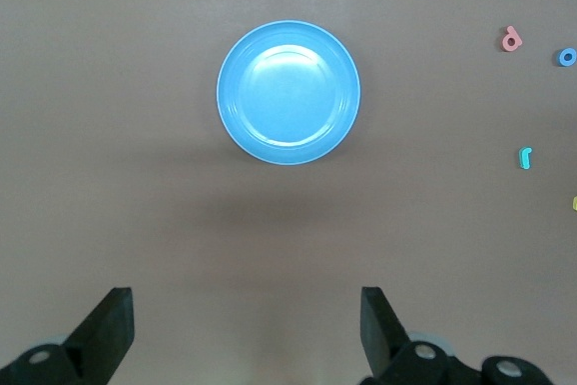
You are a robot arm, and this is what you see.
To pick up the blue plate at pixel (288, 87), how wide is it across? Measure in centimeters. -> Approximately 20 cm.
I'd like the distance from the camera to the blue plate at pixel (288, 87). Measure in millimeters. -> Somewhere near 546 mm.
